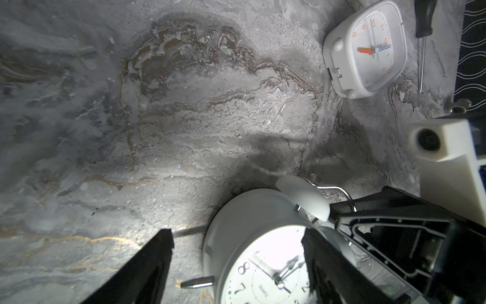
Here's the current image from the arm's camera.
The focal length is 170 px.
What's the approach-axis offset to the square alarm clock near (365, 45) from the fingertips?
16.8 centimeters
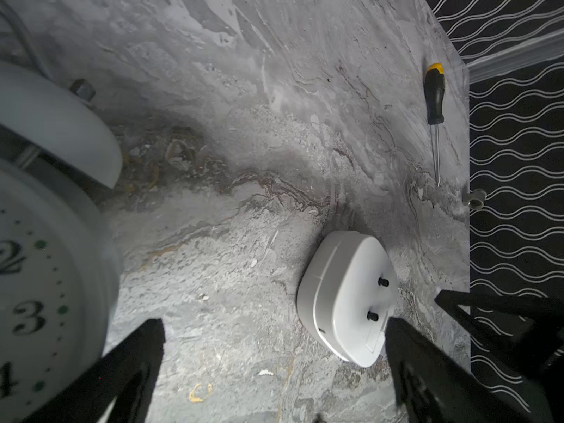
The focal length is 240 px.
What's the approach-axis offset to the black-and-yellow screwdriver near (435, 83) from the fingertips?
34.8 centimeters
